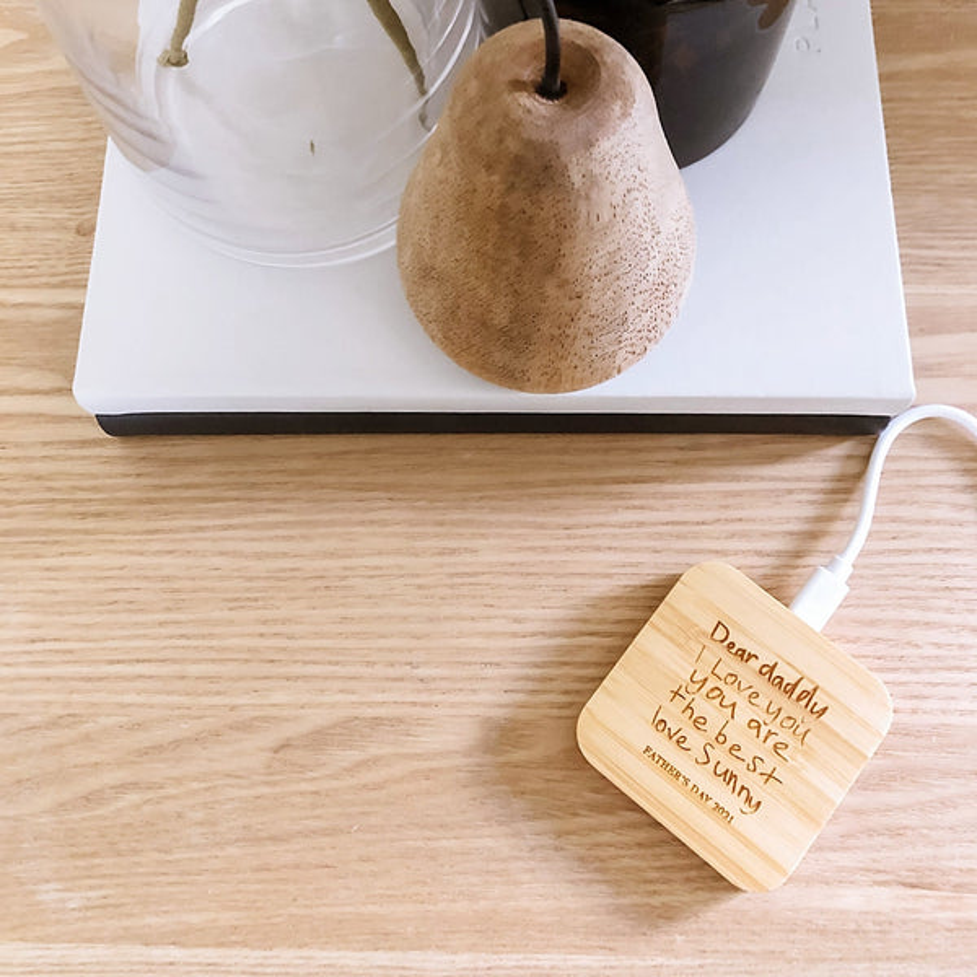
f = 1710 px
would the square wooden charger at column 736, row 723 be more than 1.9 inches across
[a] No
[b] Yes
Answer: b
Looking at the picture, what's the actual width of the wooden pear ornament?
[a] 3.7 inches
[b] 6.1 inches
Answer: a
